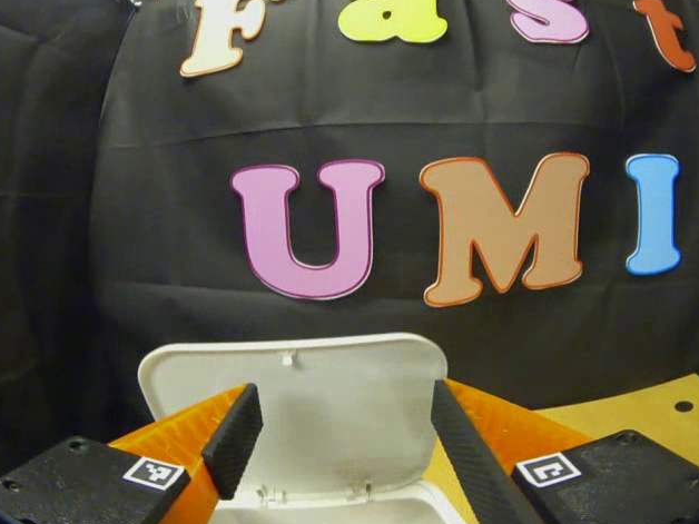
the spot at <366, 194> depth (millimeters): 601
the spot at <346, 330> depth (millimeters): 688
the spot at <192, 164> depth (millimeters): 655
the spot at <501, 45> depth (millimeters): 520
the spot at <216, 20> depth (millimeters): 618
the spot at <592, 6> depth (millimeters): 436
